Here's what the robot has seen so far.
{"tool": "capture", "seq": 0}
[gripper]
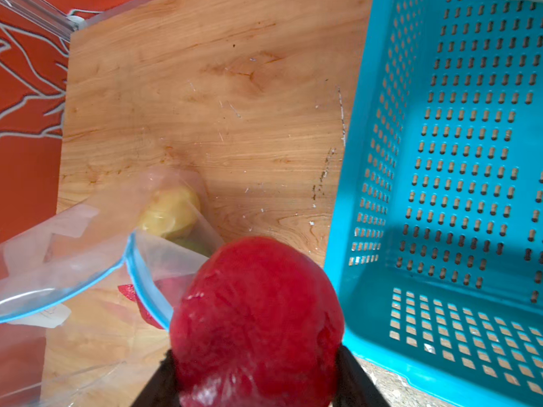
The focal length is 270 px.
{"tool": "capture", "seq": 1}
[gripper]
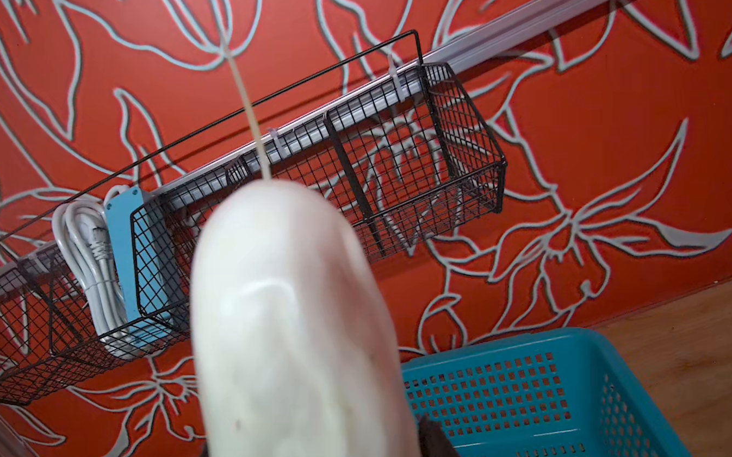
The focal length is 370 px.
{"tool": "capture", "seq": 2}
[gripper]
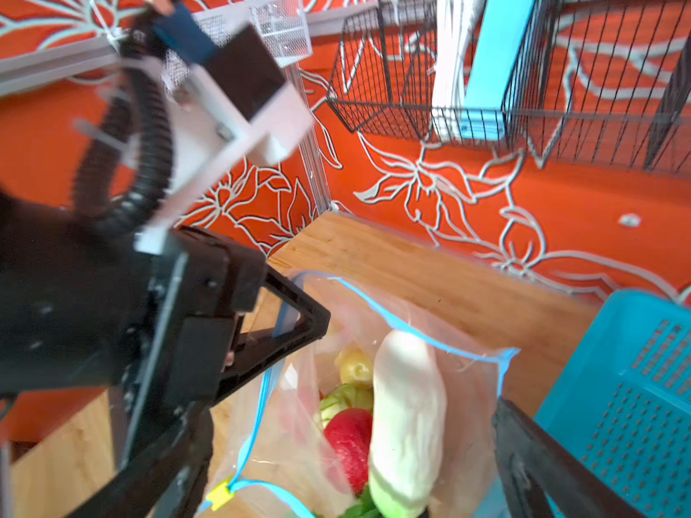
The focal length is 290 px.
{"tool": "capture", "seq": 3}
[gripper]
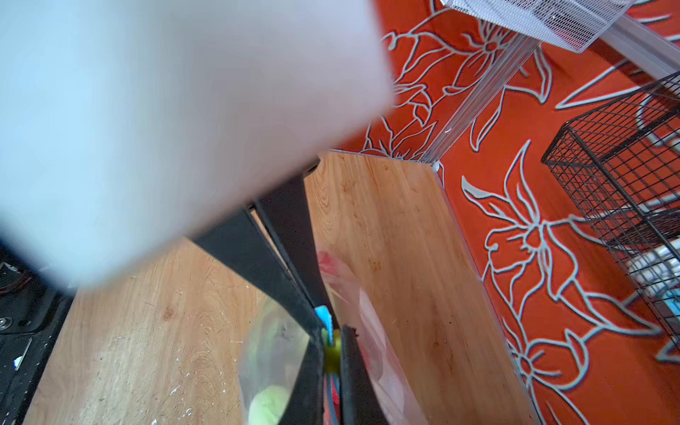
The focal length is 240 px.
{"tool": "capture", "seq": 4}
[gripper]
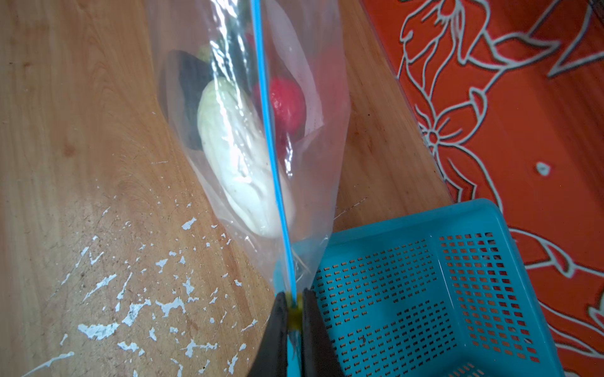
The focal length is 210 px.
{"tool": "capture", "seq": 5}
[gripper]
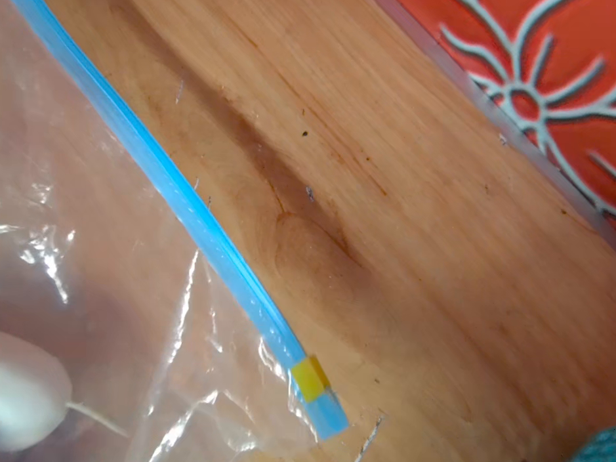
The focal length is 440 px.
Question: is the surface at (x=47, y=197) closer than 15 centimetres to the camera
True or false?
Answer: False.

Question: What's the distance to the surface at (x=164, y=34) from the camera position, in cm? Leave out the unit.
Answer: 28.6

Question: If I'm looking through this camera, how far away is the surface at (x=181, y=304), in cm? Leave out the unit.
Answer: 23.8

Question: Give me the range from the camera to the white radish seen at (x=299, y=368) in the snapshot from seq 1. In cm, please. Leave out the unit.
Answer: 6.4

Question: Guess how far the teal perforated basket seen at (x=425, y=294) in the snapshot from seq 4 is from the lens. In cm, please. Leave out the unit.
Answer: 36.3

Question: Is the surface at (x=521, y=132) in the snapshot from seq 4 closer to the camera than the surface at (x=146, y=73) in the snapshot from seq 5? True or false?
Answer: False.

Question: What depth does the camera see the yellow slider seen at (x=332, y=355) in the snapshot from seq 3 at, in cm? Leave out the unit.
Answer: 9.0

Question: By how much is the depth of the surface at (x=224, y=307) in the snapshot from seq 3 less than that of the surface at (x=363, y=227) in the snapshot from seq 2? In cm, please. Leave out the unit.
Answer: 34.6

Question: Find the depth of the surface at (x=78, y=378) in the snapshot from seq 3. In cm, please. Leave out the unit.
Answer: 28.7

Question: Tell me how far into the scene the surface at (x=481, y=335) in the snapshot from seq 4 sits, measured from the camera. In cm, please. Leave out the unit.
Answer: 33.9

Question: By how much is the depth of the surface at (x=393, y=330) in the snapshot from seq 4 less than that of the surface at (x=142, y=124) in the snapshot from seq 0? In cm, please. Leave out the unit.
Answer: 9.8

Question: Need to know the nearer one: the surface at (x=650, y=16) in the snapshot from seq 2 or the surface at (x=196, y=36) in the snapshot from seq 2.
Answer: surface at (x=196, y=36) in the snapshot from seq 2

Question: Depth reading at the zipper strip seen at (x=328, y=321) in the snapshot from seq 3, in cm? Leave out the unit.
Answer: 10.2

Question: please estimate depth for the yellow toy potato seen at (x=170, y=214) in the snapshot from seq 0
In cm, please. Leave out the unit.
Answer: 33.4

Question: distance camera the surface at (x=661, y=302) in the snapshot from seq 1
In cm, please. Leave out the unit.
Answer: 54.9

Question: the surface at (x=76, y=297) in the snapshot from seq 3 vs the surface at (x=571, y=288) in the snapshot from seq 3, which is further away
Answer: surface at (x=571, y=288) in the snapshot from seq 3

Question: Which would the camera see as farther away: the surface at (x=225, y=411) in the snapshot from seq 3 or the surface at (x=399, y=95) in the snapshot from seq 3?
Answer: surface at (x=399, y=95) in the snapshot from seq 3

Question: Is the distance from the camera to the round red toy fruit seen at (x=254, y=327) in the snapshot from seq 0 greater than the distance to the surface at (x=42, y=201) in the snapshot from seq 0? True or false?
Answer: False.

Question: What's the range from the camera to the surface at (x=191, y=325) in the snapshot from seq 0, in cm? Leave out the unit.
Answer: 8.0

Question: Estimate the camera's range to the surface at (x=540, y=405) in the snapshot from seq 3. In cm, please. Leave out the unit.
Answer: 43.4

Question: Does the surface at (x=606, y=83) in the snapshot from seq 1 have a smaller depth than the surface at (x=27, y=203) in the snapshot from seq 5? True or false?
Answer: False.

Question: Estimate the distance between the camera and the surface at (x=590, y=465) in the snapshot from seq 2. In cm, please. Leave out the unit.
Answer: 31.7

